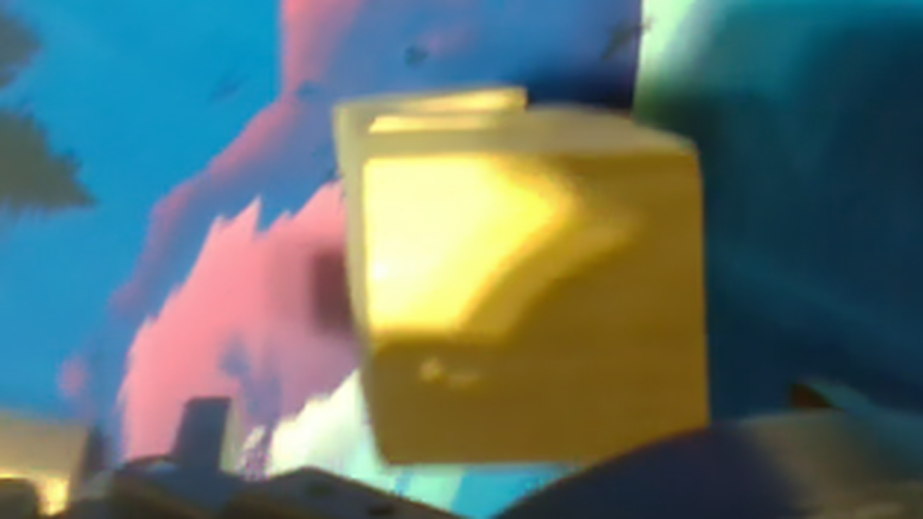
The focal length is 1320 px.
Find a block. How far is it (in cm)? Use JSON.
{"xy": [528, 209], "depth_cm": 23.5}
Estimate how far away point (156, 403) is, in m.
0.470
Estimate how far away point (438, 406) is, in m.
0.240
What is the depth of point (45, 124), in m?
0.463
